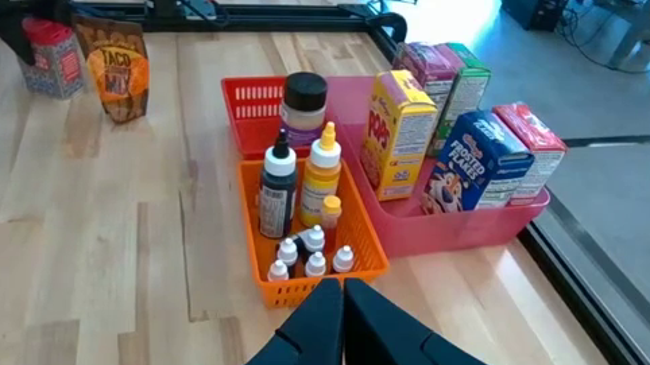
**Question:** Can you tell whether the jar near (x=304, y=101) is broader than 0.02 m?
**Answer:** Yes

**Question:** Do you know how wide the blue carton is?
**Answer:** 0.081 m

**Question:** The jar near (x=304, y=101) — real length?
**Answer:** 0.074 m

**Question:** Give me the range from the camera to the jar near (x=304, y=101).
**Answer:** 0.439 m

